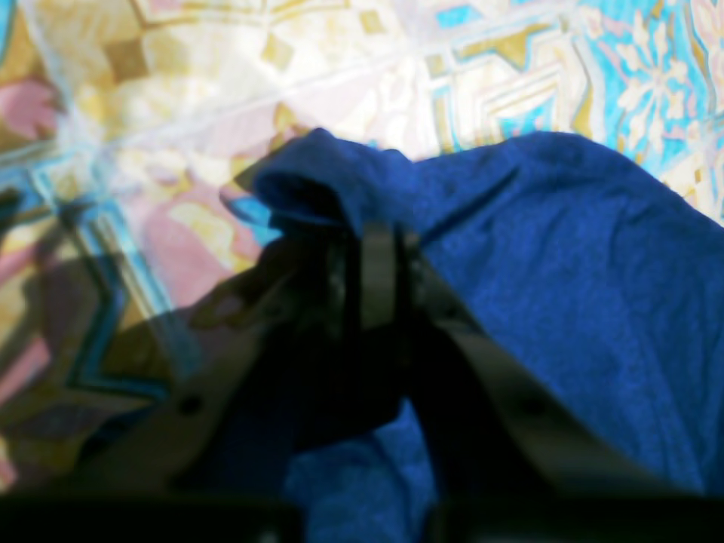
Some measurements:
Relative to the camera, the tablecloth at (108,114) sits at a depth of 9 cm.
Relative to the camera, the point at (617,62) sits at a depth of 18 cm.
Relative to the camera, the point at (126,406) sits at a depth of 10 cm.
